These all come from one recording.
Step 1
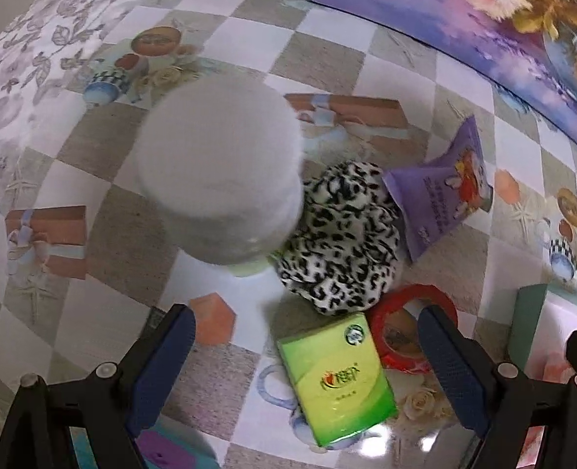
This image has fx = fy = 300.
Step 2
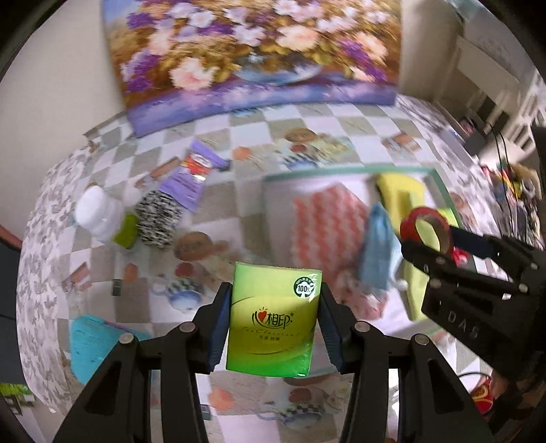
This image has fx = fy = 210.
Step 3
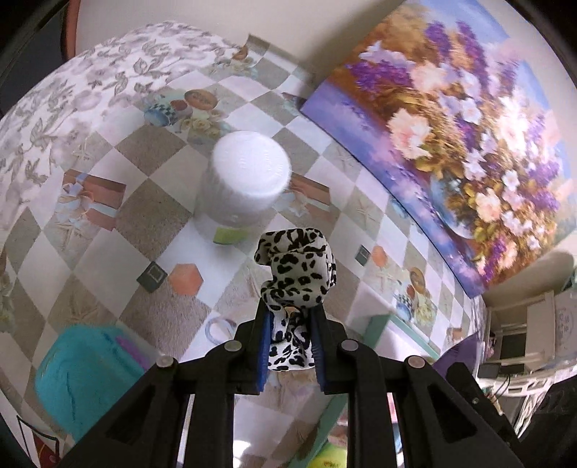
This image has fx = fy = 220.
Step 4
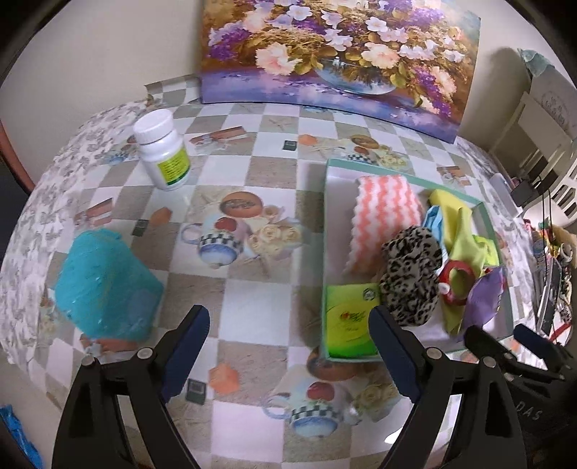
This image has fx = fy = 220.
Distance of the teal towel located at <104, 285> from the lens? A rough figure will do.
About 0.12 metres

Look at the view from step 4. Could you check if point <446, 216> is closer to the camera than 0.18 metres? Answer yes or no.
No

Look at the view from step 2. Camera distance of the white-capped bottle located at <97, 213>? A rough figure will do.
About 0.17 metres

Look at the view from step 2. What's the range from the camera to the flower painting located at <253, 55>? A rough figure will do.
About 0.27 metres

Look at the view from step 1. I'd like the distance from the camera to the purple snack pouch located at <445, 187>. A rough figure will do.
About 0.15 metres

